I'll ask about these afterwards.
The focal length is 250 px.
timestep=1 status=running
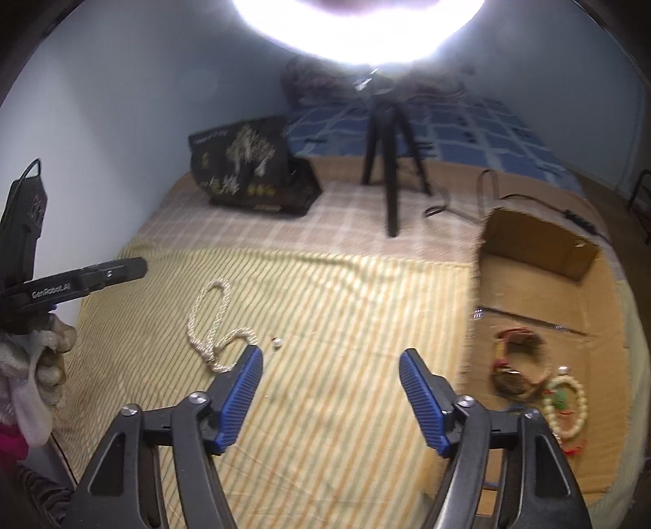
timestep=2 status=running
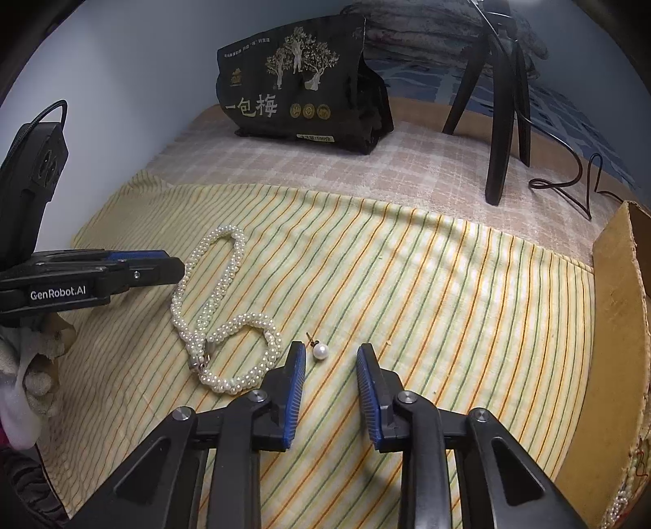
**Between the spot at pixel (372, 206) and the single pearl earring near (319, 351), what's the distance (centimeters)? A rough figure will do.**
My estimate is 11 cm.

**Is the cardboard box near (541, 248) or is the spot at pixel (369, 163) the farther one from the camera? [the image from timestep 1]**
It would be the spot at pixel (369, 163).

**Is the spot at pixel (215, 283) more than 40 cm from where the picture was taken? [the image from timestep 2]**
no

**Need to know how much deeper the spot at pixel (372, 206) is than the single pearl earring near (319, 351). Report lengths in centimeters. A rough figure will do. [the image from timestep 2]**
It's 5 cm farther away.

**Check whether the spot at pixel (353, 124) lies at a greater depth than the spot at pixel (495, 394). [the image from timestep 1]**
yes

